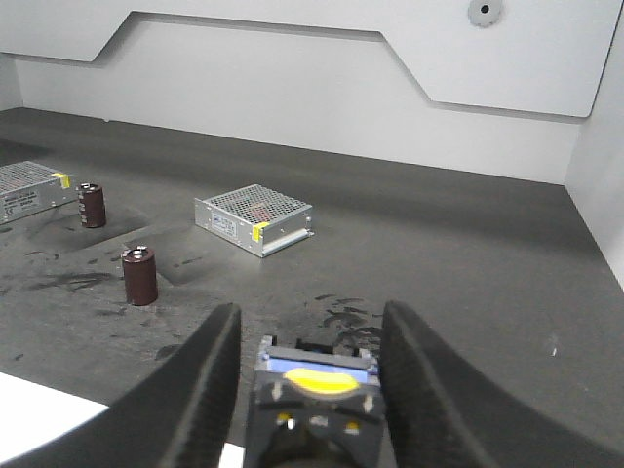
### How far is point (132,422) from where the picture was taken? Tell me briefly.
7.0 centimetres from the camera.

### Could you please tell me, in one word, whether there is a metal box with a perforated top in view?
Yes.

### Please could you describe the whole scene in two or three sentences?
A wide, dark surface with some scuffs and smudges stretches out in front of pale upright panels. Two silvery perforated metal boxes and two small dark cylinders stand towards the left and middle. In the foreground, two blurry black gripper fingers are on either side of a dark object with a yellow patch on top.

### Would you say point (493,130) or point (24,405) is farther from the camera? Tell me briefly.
I think point (493,130).

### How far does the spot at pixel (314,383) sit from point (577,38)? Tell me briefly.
They're about 85.1 centimetres apart.

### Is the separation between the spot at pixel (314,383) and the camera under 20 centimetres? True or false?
True

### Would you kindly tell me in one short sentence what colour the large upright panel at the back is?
The large panel at the back is white.

